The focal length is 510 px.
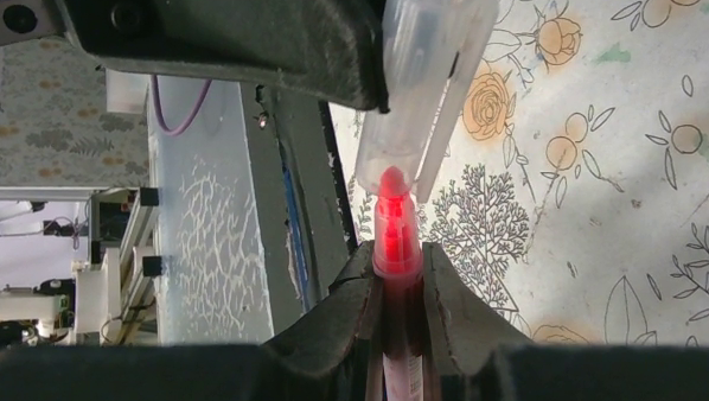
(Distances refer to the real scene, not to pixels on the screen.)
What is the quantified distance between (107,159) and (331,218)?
214.7 cm

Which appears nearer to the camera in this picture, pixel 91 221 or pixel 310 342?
pixel 310 342

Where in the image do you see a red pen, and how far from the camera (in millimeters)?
(396,235), 103 millimeters

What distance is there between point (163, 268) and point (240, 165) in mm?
357

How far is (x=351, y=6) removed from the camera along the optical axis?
72mm

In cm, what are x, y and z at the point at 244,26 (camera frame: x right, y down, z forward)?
(-1.9, -3.0, 9.1)

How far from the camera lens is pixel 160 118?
0.767 m

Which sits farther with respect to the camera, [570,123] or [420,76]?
[570,123]

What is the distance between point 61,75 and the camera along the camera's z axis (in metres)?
2.272

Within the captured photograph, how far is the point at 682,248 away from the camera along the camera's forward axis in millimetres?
132

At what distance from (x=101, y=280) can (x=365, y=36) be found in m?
1.016

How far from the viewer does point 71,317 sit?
970 millimetres

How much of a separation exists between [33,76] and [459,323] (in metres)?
2.574

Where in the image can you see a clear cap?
(428, 39)

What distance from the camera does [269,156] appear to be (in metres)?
0.393

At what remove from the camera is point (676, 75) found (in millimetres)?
133

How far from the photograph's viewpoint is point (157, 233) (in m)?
0.790

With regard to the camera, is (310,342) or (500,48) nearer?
(310,342)

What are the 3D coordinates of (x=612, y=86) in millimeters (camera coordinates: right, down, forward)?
(80, -36, 150)
